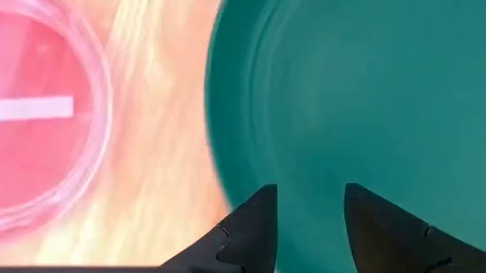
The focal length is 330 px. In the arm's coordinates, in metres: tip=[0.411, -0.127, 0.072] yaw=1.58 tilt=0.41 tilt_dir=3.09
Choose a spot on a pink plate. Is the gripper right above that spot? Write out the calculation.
Pink plate: pixel (16, 113)
Where the gripper would land: (294, 188)
Gap right in the picture ≈ -0.163 m
Gap up in the picture ≈ 0.043 m
Picture right, in the arm's axes = (cos(yaw), sin(yaw)) = (cos(1.58), sin(1.58)) = (-0.009, 1.000)
Picture up, in the arm's axes = (-sin(yaw), cos(yaw)) = (-1.000, -0.009)
Move = gap right × picture right + gap up × picture up = -0.163 × (-0.009, 1.000) + 0.043 × (-1.000, -0.009) = (-0.042, -0.163) m
Target = tip + move = (0.411, -0.127) + (-0.042, -0.163) = (0.369, -0.290) m
Length of the move = √((-0.042)² + (-0.163)²) = 0.168 m
Lined up (within 0.02 m)? 0.168 ≥ 0.02, so no
